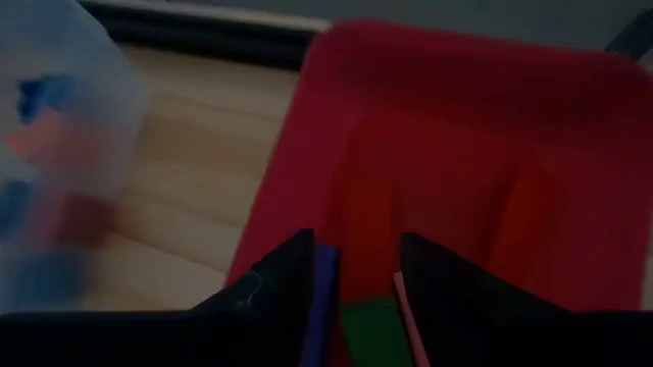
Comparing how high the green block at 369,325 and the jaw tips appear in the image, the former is lower.
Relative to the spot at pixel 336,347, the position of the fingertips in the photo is higher.
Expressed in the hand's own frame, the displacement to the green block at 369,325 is 1 cm right, 5 cm down and 1 cm forward.
